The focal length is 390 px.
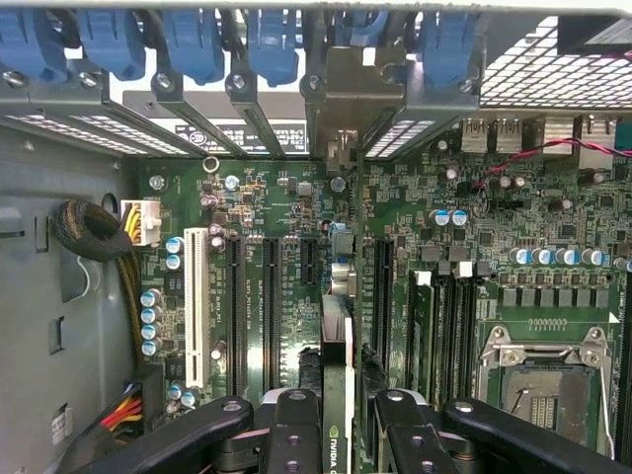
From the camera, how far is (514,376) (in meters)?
0.220

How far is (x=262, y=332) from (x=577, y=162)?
0.602 feet

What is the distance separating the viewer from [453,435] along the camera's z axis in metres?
0.096

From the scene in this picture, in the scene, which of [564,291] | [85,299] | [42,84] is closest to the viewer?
[42,84]

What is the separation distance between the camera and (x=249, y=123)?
131mm

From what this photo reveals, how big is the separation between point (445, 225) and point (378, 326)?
0.221 feet

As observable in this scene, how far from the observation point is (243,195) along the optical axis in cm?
21.4

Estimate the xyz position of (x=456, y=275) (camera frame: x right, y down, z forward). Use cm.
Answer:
(7.4, 1.7, 20.3)

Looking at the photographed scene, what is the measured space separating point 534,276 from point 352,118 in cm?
15.7

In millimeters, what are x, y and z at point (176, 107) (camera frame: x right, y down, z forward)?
(-40, -39, 111)

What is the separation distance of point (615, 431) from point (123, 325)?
287 mm

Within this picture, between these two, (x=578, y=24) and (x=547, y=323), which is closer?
(x=578, y=24)

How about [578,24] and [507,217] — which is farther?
[507,217]

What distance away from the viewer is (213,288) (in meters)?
0.218

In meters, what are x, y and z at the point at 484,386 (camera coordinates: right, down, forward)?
(0.097, 0.083, 0.220)

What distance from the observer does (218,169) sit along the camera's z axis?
213 millimetres

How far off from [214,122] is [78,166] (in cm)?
8.0

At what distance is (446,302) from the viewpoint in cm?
21.6

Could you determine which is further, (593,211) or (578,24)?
(593,211)

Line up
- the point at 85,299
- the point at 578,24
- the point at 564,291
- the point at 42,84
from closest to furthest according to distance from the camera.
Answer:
the point at 578,24, the point at 42,84, the point at 85,299, the point at 564,291

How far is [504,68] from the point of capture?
0.131 meters

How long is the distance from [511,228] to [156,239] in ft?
0.639

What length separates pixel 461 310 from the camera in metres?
0.218
